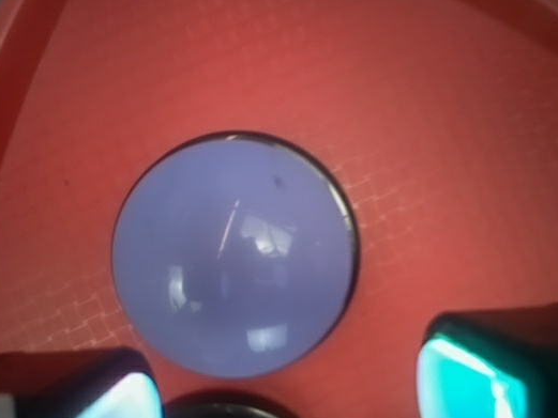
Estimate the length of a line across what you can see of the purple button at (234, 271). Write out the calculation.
True size ≈ 7.0 cm
Endpoints: (234, 135), (234, 377)
Size in pixels = 377 - 135 = 242 px
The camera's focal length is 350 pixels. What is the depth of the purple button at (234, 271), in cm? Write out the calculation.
Depth = focal length × true size / size in pixels = 350 × 7.0 / 242 = 10.1 cm
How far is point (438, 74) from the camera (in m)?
0.135
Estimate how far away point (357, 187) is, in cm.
13.5
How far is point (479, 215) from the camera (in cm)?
13.9
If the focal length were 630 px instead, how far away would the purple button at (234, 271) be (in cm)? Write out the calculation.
Depth = focal length × true size / size in pixels = 630 × 7.0 / 242 = 18.2 cm
